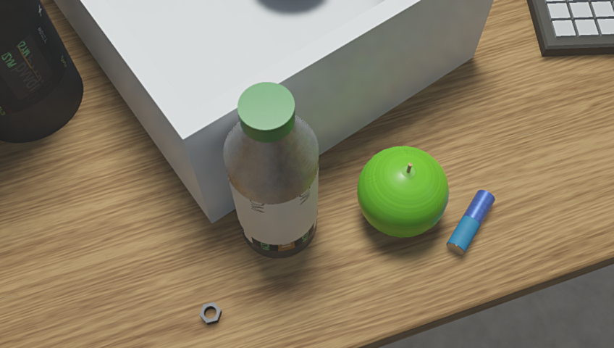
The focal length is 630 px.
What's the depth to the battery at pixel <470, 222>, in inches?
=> 17.7
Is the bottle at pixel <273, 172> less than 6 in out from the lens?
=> no
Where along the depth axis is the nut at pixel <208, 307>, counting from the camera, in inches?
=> 17.0
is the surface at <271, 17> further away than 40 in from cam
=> no
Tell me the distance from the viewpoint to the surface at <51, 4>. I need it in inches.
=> 22.3
